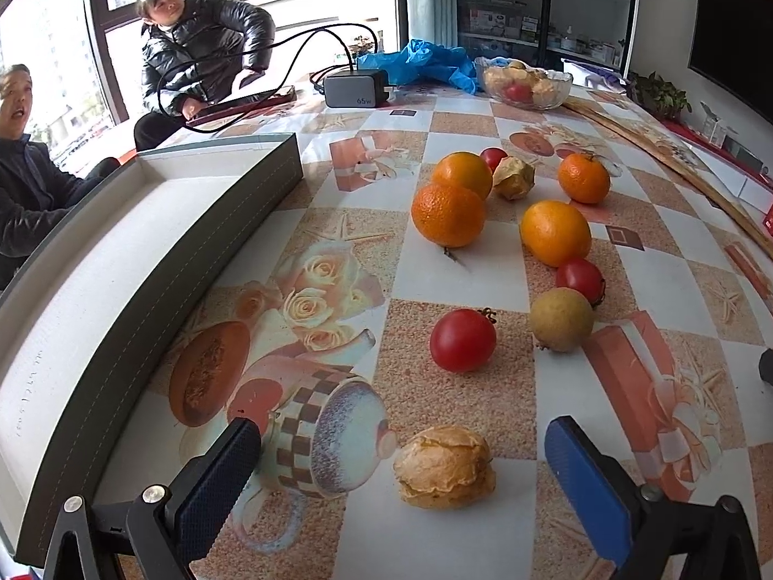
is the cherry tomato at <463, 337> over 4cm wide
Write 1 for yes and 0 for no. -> 0
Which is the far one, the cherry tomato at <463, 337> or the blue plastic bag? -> The blue plastic bag.
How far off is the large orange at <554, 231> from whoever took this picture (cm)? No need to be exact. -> 14cm.
